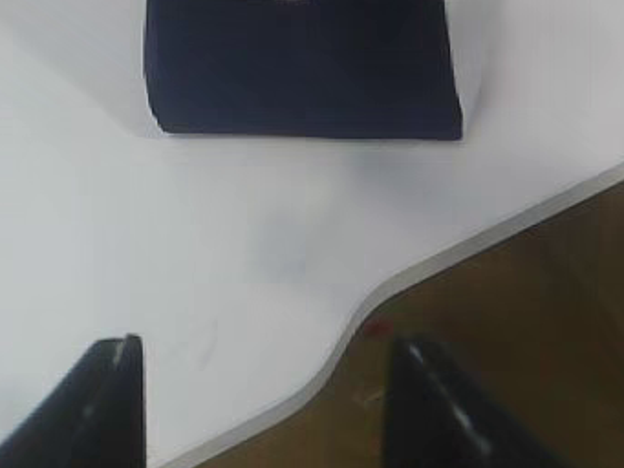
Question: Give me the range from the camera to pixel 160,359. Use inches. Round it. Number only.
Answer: 12

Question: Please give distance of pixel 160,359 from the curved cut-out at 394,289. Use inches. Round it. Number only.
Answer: 3

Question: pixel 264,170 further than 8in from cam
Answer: yes

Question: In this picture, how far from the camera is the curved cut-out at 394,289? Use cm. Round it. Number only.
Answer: 33

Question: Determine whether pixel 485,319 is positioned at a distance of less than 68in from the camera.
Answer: yes

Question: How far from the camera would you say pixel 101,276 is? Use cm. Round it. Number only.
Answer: 33

